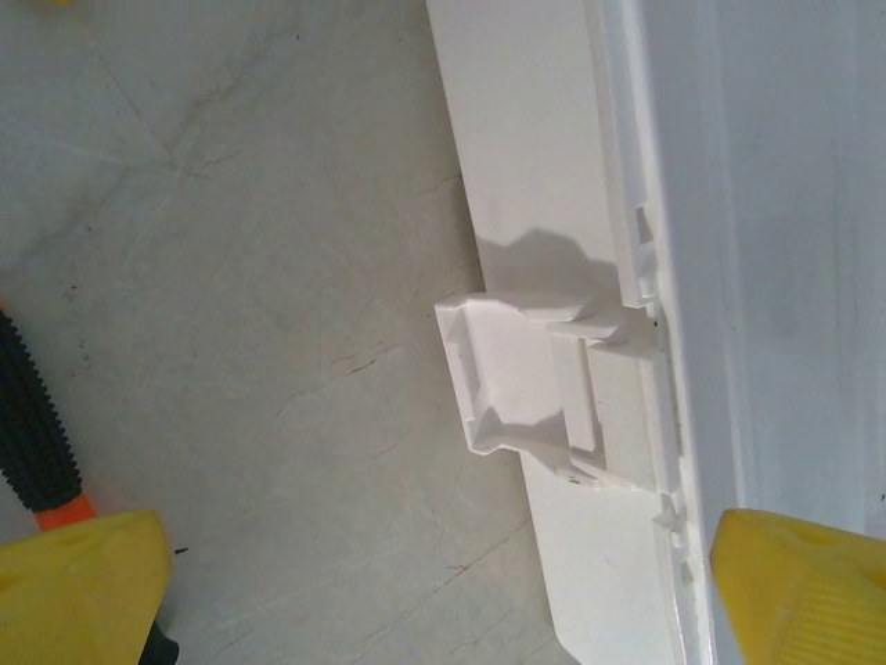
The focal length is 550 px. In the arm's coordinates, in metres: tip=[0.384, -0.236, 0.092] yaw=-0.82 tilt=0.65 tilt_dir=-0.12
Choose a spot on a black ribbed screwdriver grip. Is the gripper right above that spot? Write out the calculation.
Black ribbed screwdriver grip: at (28, 430)
Spot straight below the gripper: (312, 449)
Offset right in the image ≈ -0.064 m
Offset up in the image ≈ 0.015 m
Image right, in the arm's axes = (cos(yaw), sin(yaw)) = (cos(-0.82), sin(-0.82)) = (0.682, -0.731)
Image up, in the arm's axes = (-sin(yaw), cos(yaw)) = (0.731, 0.682)
Move = offset right × image right + offset up × image up = -0.064 × (0.682, -0.731) + 0.015 × (0.731, 0.682) = (-0.033, 0.057) m
Goal = tip + move = (0.384, -0.236) + (-0.033, 0.057) = (0.351, -0.179) m
Distance to move = √((-0.033)² + 0.057²) = 0.066 m
Lined up (within 0.02 m)? 0.066 ≥ 0.02, so no
